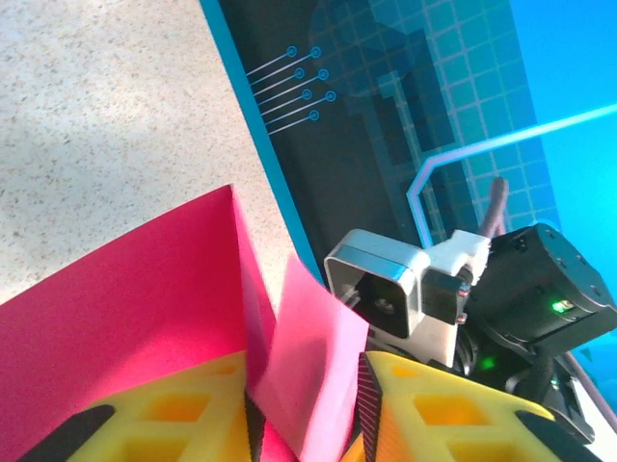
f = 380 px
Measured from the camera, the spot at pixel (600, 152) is 50.8 cm away.
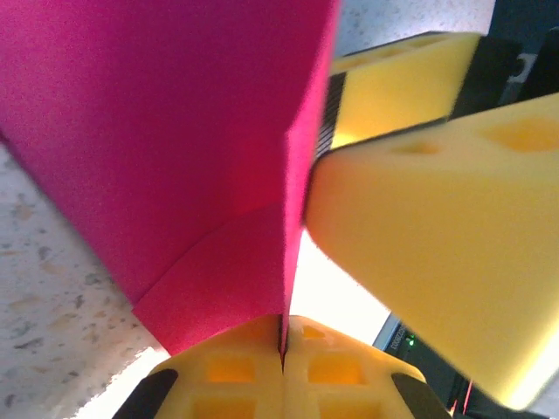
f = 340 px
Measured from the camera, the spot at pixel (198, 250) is 8.6 cm away.
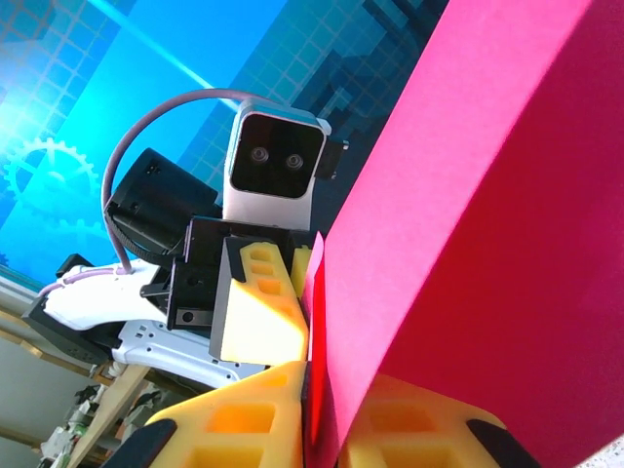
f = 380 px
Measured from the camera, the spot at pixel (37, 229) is 75.1 cm away.
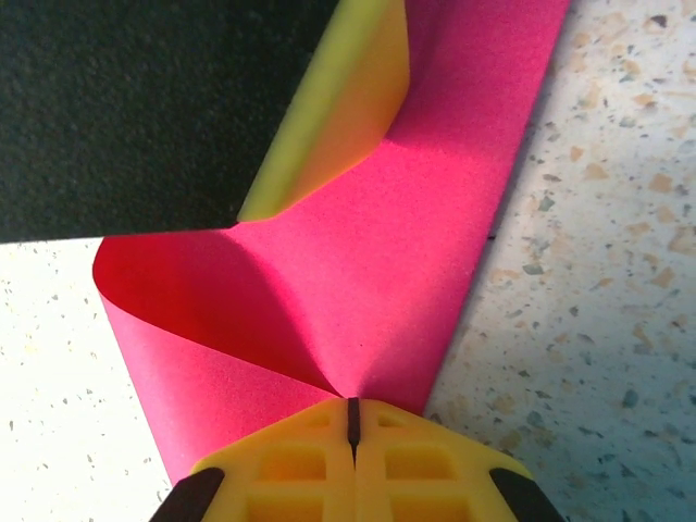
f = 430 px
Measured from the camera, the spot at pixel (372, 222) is 8.7 cm away.
